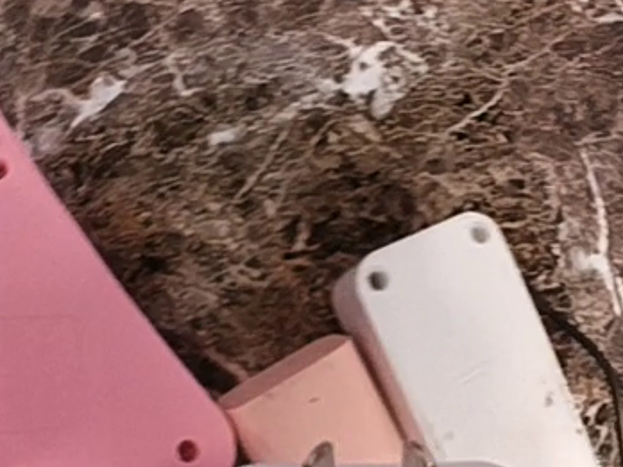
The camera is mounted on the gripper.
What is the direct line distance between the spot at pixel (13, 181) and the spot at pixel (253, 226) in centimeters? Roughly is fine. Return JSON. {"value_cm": 8}
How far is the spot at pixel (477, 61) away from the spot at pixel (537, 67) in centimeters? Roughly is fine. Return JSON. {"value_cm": 3}
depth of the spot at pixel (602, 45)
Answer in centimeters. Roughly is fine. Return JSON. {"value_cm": 24}
